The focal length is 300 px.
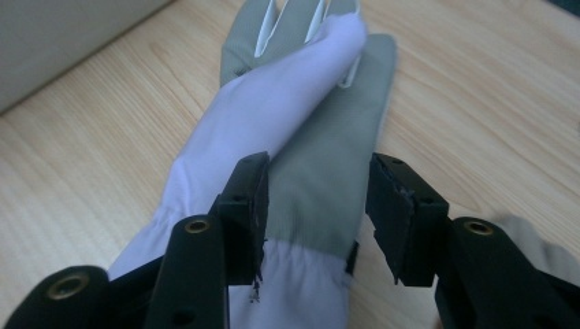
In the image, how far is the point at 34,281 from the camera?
15.6cm

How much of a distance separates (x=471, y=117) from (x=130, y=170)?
220mm

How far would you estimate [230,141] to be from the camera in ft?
0.419

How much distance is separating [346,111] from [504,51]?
0.457 ft

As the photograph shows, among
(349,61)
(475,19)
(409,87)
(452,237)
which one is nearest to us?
(452,237)

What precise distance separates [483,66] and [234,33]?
178 mm

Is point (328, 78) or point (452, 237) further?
point (328, 78)

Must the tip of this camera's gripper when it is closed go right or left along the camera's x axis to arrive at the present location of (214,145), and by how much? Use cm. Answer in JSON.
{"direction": "left", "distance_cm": 4.2}

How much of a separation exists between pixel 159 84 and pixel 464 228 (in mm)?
202

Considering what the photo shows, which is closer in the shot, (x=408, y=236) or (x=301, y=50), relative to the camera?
(x=408, y=236)

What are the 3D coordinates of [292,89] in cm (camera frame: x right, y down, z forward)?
(0.1, -3.3, 13.4)

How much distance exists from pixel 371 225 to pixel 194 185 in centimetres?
9.9

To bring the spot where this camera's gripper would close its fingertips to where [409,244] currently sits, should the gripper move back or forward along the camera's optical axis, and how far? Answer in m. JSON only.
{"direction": "back", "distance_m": 0.040}

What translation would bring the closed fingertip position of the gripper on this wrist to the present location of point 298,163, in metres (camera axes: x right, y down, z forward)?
(-0.004, -0.007, 0.036)

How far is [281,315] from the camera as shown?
10.1 centimetres

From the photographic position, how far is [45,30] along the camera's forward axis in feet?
0.591

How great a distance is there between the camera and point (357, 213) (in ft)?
0.459

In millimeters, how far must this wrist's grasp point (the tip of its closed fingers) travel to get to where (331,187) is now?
34

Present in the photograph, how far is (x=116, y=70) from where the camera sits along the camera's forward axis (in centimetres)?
20.9

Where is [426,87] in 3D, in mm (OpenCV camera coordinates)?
(95, -53, 205)

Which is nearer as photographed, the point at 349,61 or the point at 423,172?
the point at 349,61

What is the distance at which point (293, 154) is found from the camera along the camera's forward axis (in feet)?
0.504

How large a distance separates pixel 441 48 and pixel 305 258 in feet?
0.622

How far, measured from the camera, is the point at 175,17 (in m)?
0.229

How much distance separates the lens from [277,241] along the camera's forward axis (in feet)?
0.391

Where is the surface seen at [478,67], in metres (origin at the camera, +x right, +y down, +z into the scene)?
(0.135, -0.069, 0.212)

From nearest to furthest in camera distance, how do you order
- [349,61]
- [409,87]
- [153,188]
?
[349,61]
[153,188]
[409,87]
